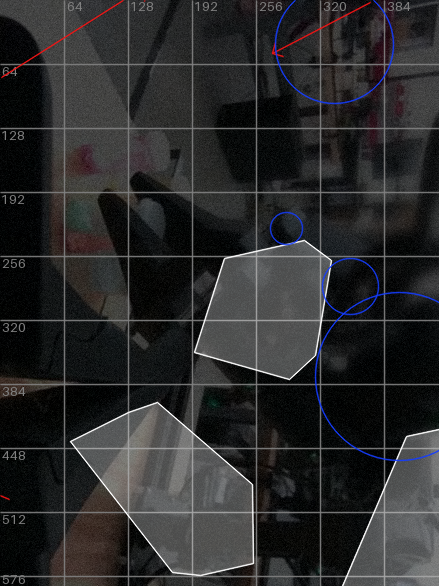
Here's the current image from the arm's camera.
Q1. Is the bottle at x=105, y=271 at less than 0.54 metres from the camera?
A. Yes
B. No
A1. A

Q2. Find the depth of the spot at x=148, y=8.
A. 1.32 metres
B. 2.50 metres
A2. B

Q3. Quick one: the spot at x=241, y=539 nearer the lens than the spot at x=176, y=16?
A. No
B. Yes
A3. B

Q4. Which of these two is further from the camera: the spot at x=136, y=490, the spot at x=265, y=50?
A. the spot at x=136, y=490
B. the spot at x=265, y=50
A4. B

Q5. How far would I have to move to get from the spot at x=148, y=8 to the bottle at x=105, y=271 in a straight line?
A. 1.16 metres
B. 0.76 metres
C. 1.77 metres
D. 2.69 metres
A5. D

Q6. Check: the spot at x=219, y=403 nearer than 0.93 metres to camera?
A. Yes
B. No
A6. B

